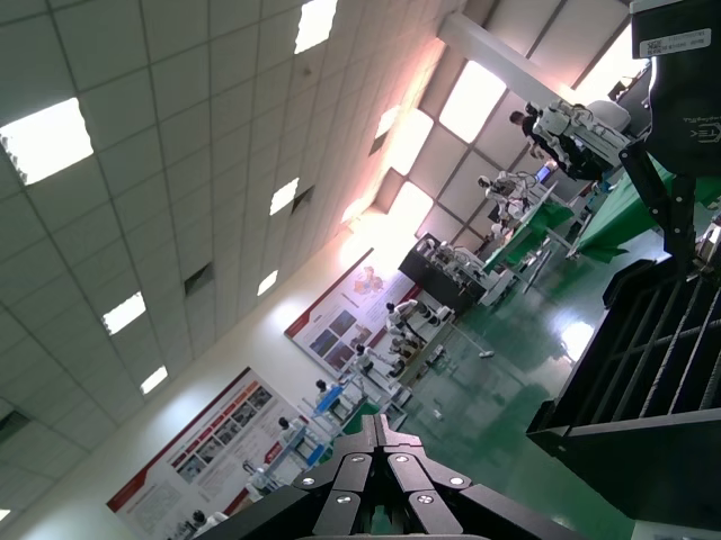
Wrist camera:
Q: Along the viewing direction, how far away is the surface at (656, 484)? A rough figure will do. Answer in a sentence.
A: The surface at (656, 484) has a depth from the camera of 0.4 m.
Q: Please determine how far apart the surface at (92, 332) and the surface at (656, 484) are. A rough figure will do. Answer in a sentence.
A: A string stretched from the surface at (92, 332) to the surface at (656, 484) would measure 5.7 m.
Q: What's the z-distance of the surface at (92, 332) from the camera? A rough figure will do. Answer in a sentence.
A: Along the camera's viewing axis, the surface at (92, 332) is 5.0 m out.
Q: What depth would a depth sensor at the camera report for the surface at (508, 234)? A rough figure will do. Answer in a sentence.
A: The depth at the surface at (508, 234) is 6.4 m.
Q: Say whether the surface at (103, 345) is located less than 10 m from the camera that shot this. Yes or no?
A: Yes.
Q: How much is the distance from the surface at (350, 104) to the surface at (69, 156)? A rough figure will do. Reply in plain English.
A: Straight-line distance, the surface at (350, 104) to the surface at (69, 156): 4.0 m.
